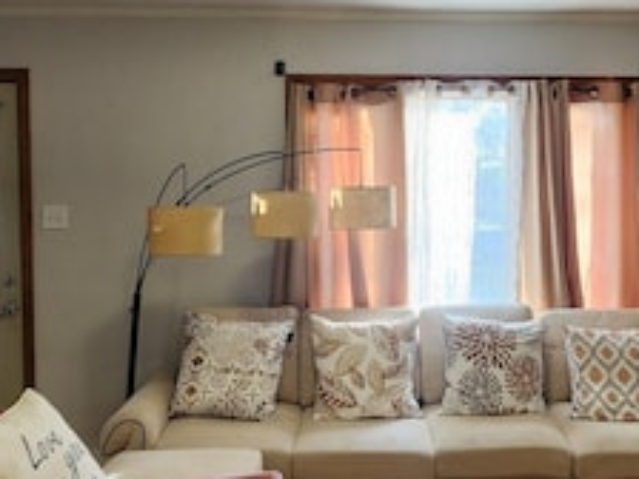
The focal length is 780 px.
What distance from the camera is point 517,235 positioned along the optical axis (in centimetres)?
395

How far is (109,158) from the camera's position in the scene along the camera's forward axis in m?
4.00

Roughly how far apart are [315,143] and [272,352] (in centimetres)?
108

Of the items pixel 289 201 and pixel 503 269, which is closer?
pixel 289 201

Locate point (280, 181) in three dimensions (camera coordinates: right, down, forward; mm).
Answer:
(-183, -298, 3994)

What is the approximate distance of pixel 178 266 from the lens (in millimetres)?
4020

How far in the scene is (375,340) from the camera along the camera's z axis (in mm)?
3555

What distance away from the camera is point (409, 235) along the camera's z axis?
3.96 metres

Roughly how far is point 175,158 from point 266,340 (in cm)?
108

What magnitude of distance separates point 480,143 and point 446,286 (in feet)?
2.47

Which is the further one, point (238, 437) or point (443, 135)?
point (443, 135)

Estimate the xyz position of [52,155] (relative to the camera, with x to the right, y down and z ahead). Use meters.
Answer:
(-1.31, -0.42, 3.99)

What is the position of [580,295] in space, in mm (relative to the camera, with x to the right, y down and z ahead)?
(1340, 283, 3900)

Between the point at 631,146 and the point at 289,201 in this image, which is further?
the point at 631,146

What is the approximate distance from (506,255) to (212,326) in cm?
153

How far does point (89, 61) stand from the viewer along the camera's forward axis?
13.0 ft

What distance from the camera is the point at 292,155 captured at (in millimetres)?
3935

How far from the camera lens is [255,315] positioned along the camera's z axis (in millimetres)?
3805

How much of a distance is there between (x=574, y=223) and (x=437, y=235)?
69 centimetres

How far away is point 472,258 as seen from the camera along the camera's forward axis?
3981mm

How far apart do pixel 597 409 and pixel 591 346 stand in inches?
10.9
